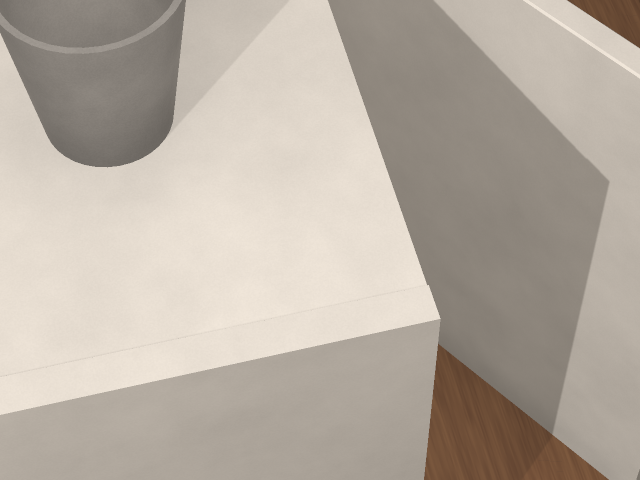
From the viewpoint of this photo, point (625, 343) is 0.896 m away.
The scene depth at point (66, 79) is 0.663 m.
The distance of point (289, 444) from point (625, 343) is about 0.242 m.
Judging by eye, point (541, 280) is 0.919 m from the camera.
From the lens, point (176, 331) is about 0.675 m away.
The camera sees point (589, 307) at a depth of 0.900 m.
In camera coordinates, point (279, 299) has a depth of 0.684 m.
